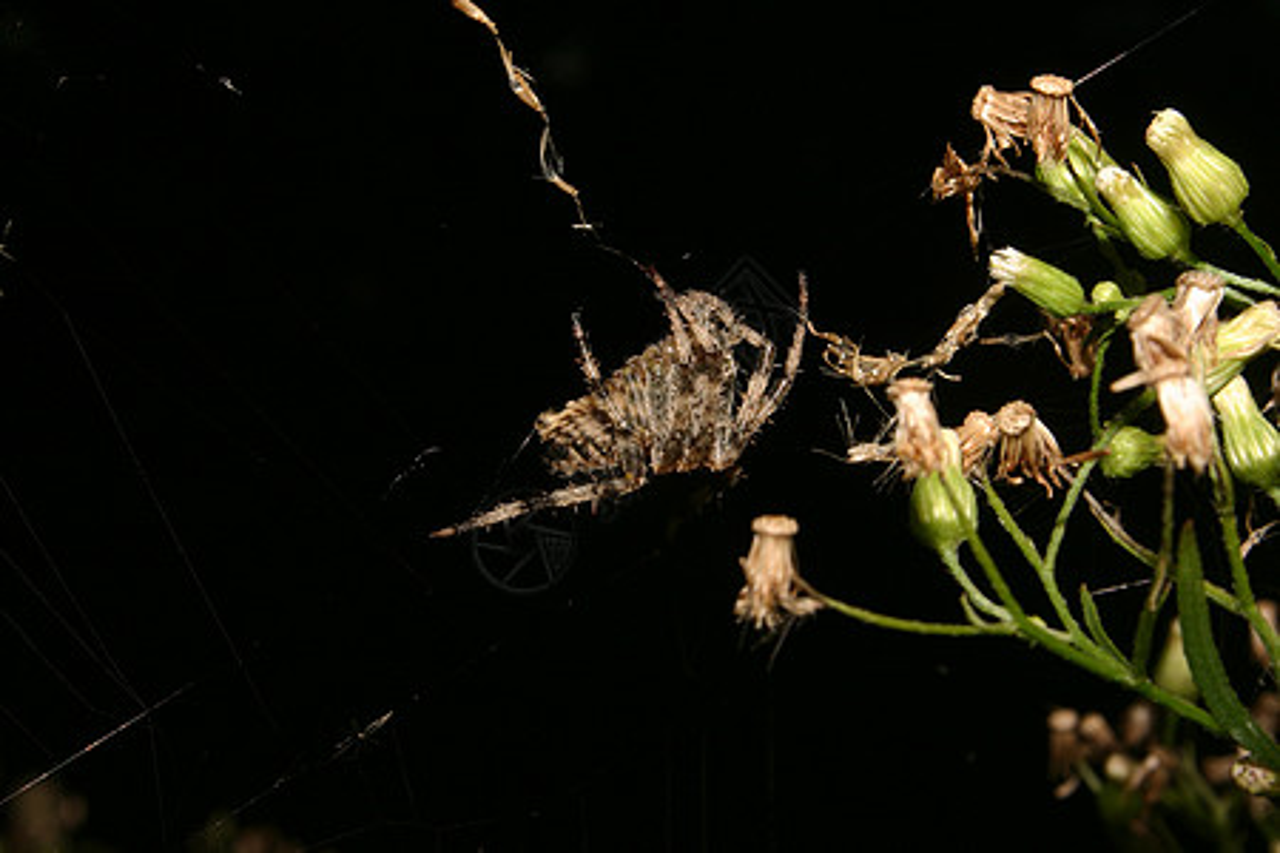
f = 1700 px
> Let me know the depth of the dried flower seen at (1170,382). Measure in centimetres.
9 cm
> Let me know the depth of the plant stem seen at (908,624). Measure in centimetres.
10 cm
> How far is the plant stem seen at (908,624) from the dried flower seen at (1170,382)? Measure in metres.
0.02 m
